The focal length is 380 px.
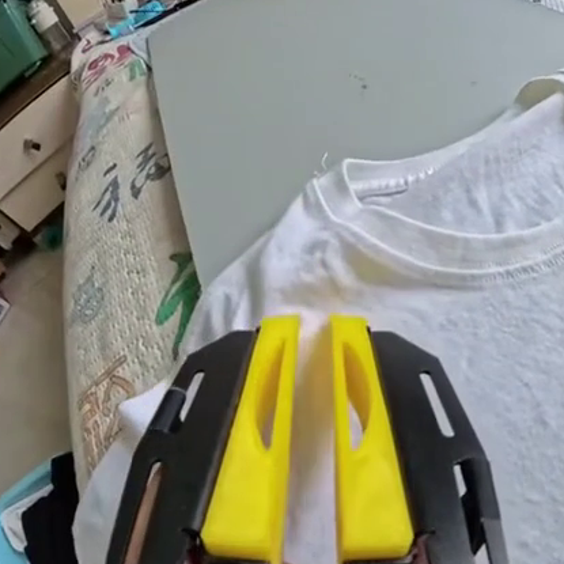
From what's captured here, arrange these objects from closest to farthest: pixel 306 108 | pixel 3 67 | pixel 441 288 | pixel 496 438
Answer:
pixel 496 438
pixel 441 288
pixel 306 108
pixel 3 67

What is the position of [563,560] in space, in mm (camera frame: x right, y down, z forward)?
(156, 154, 138)

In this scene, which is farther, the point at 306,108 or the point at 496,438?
the point at 306,108

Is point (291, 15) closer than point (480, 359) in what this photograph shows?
No

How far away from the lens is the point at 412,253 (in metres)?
0.275

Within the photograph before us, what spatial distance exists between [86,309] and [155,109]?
1.512 feet

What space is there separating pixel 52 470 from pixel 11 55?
6.664 ft

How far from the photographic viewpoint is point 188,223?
1.348 feet

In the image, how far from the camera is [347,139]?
402 millimetres

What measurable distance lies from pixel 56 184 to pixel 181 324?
186.5 centimetres

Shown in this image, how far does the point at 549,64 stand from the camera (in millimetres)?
369

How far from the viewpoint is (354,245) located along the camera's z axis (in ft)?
0.962

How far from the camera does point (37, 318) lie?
5.623 feet

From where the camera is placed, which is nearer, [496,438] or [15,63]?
[496,438]

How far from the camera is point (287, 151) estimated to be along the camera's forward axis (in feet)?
1.400

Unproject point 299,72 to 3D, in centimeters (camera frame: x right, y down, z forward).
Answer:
(2.3, -32.4, 54.2)

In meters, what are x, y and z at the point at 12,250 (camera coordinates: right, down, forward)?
(-1.645, -0.216, 2.007)

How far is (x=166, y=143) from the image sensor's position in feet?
1.974

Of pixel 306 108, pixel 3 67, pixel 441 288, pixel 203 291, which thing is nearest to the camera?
pixel 441 288

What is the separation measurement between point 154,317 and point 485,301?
31.3cm

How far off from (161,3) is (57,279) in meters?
1.417

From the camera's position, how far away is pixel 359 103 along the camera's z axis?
435 mm

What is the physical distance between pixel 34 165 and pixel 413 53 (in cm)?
186.6
